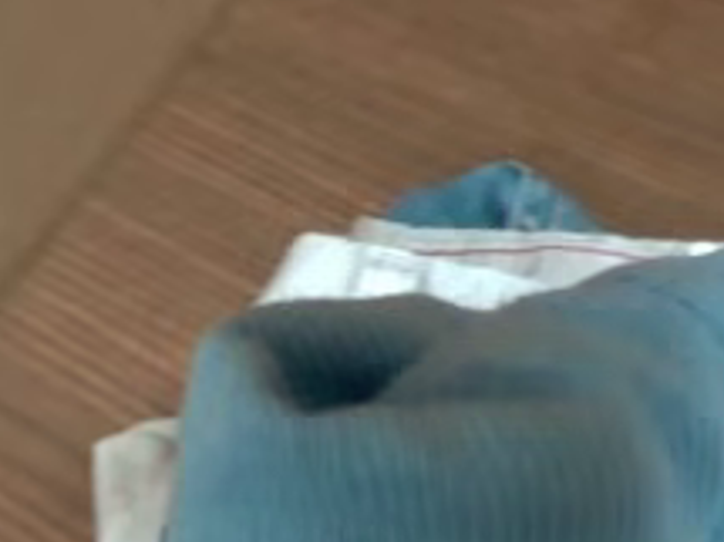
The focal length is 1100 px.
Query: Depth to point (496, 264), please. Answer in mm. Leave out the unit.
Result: 240
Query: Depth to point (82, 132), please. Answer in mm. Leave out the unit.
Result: 333
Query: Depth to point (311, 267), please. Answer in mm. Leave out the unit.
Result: 234
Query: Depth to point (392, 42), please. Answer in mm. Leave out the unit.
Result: 355
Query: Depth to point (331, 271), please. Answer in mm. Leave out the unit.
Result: 233
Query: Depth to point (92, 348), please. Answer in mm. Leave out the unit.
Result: 328
